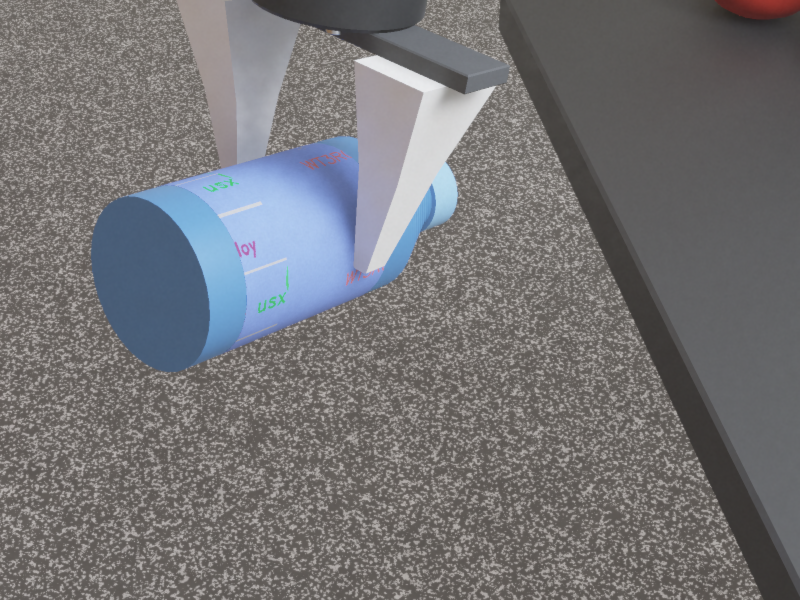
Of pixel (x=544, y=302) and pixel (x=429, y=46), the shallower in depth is pixel (x=429, y=46).
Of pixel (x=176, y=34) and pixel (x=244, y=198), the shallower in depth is pixel (x=244, y=198).
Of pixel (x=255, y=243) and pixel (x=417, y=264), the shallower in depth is pixel (x=255, y=243).
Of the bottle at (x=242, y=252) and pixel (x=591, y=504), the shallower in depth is the bottle at (x=242, y=252).
